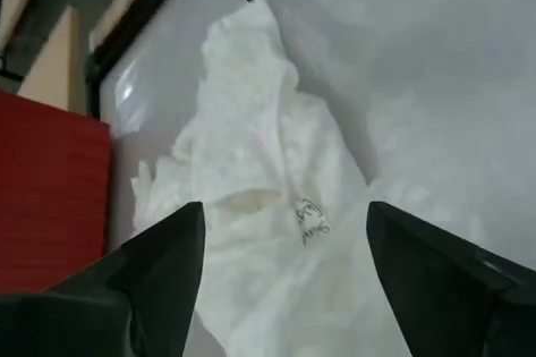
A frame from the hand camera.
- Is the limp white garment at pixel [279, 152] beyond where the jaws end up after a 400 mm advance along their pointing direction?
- no
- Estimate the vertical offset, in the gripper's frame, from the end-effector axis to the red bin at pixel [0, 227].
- down: 168 mm
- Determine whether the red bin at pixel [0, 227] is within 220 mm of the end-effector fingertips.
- no
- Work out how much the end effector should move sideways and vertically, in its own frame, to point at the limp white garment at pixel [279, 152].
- right: 11 mm, then down: 41 mm
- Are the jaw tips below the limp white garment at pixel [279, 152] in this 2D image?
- yes
